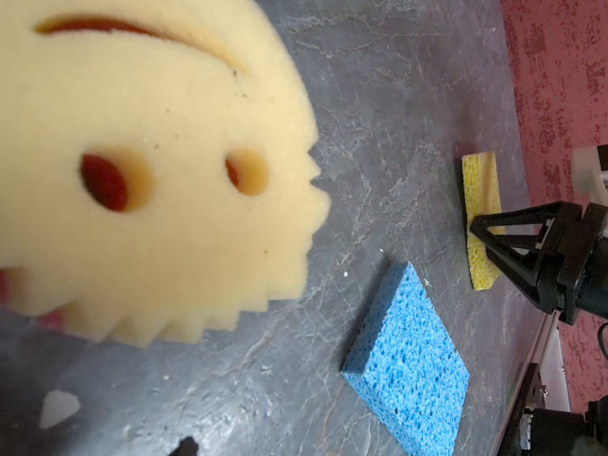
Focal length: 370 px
**What is the distance between the camera and the surface at (86, 449) in mm?**
approx. 117 mm

**What is the distance between the camera and the surface at (585, 443) in mm?**
approx. 75 mm

**What is the distance between the camera and the surface at (232, 1) in mm?**
approx. 128 mm

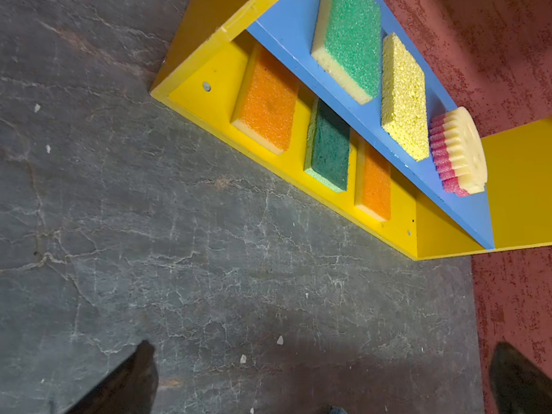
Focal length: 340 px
**What is the distance between the camera and the surface at (405, 310) in mm?**
approx. 556 mm

**What is the distance between the camera and the surface at (75, 193) in mm?**
approx. 277 mm

**What is the distance between the camera and the surface at (179, 407) in mm?**
approx. 302 mm

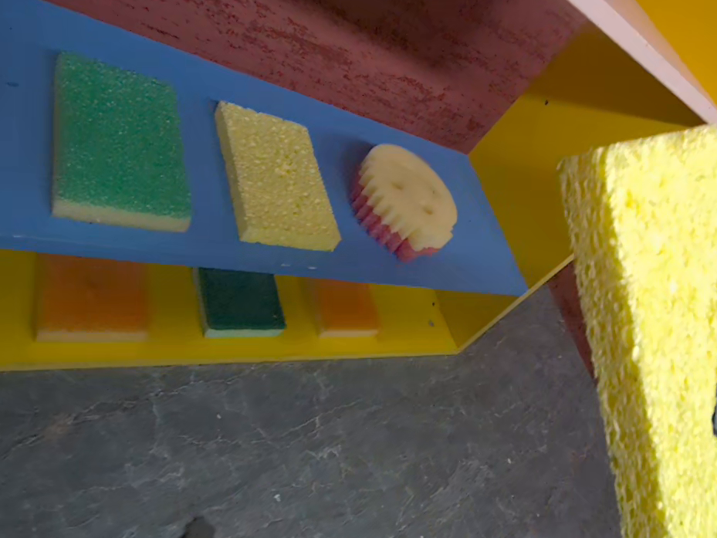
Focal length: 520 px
**What is the distance between the camera and the surface at (212, 410) in mm?**
approx. 478 mm

**What is the distance between the camera and the surface at (165, 234) in mm?**
approx. 369 mm

**What is the distance between the camera and the surface at (262, 8) in mm?**
approx. 605 mm

